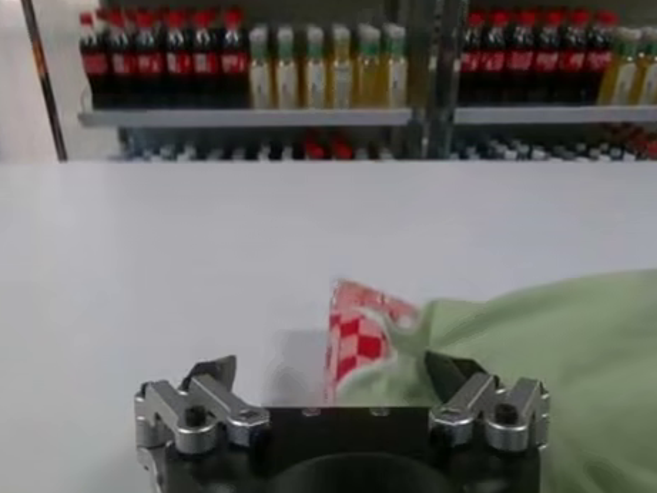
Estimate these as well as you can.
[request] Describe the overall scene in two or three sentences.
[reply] A two-fingered gripper reaches over a white tabletop toward a light green fabric item, with a red and white checkered piece beside it. Behind the table are shelves lined with bottles, some dark with red caps and labels and others yellowish.
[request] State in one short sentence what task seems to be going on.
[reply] The gripper seems to be handling fabric on a table.
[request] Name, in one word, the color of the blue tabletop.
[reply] White
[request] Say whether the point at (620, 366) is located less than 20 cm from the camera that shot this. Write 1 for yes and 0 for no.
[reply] 0
